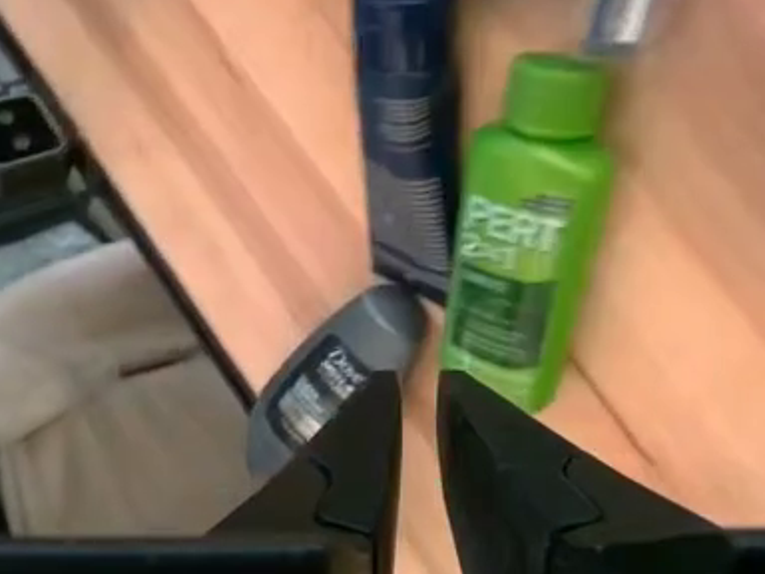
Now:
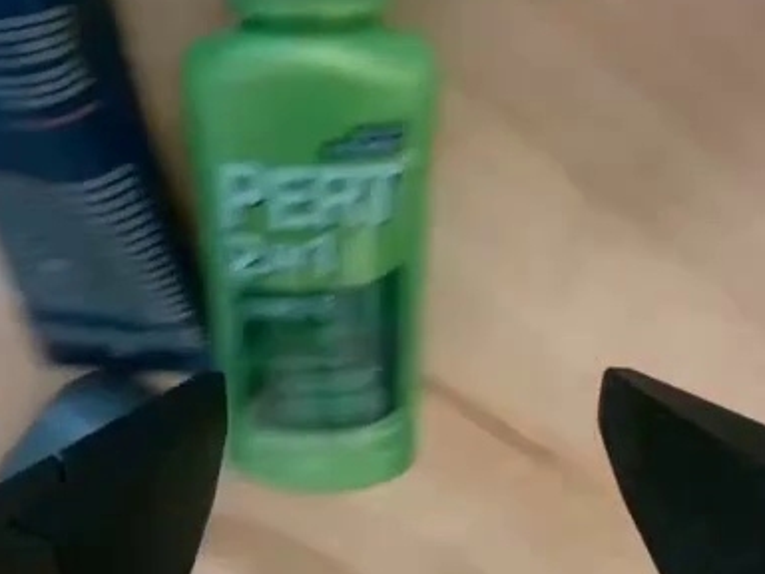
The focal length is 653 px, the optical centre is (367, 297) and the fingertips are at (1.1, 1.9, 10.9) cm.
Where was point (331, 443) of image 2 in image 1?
[493, 372]
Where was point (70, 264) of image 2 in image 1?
[395, 220]
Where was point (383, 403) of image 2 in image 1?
[529, 359]
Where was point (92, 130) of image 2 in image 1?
[424, 157]
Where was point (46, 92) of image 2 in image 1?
[410, 132]
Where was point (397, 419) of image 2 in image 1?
[536, 373]
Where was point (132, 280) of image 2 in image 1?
[423, 239]
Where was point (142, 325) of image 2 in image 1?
[422, 266]
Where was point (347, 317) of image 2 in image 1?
[515, 298]
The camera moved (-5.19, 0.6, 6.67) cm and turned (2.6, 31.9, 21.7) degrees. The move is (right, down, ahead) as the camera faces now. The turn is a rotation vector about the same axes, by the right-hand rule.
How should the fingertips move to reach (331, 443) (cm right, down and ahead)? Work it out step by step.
Same point in image 1: (493, 372)
Lens distortion: small
Corrected for the turn = (493, 372) rotated by (-2.6, -31.9, -21.7) degrees = (152, 423)
Disparity in x = 152 − 331 = -179 px
Pixels from centre = 152 − 367 = -215 px
Depth = (focal length × move right − pixels from centre × move ahead) ÷ disparity = (653 × (-5.19) − (-215) × 6.67) ÷ (-179) = (-3389.07 − (-1434.05)) ÷ (-179) = -1955.02 ÷ (-179) = 10.9 cm
Right of the camera = (x − centre x) × depth ÷ focal length = (331 − 367) × 10.9 ÷ 653 = -0.6 cm
Down from the camera = (y − centre y) × depth ÷ focal length = (443 − 297) × 10.9 ÷ 653 = 2.4 cm
Offset = (right, down, depth) − fingertips = (-0.6, 2.4, 10.9) − (1.1, 1.9, 10.9) = (-1.7, 0.5, 0.0) cm
Is that point where the fingertips would close? yes
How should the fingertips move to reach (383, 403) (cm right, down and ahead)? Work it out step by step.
Same point in image 1: (529, 359)
Lens distortion: small
Corrected for the turn = (529, 359) rotated by (-2.6, -31.9, -21.7) degrees = (182, 395)
Disparity in x = 182 − 383 = -201 px
Pixels from centre = 182 − 367 = -185 px
Depth = (focal length × move right − pixels from centre × move ahead) ÷ disparity = (653 × (-5.19) − (-185) × 6.67) ÷ (-201) = (-3389.07 − (-1233.95)) ÷ (-201) = -2155.12 ÷ (-201) = 10.7 cm
Right of the camera = (x − centre x) × depth ÷ focal length = (383 − 367) × 10.7 ÷ 653 = 0.3 cm
Down from the camera = (y − centre y) × depth ÷ focal length = (403 − 297) × 10.7 ÷ 653 = 1.7 cm
Offset = (right, down, depth) − fingertips = (0.3, 1.7, 10.7) − (1.1, 1.9, 10.9) = (-0.8, -0.2, -0.2) cm
Is that point where the fingertips would close? yes
